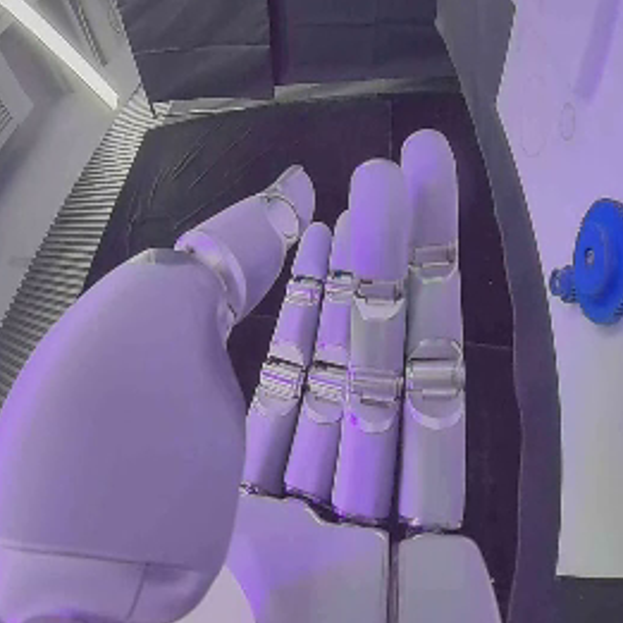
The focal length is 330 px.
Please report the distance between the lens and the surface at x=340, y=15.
Approximately 39.3 in.
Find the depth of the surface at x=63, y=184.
It's about 50.7 in away.
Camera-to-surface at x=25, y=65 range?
51.9 in or so.
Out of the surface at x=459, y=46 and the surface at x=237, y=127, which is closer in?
The surface at x=459, y=46 is nearer.
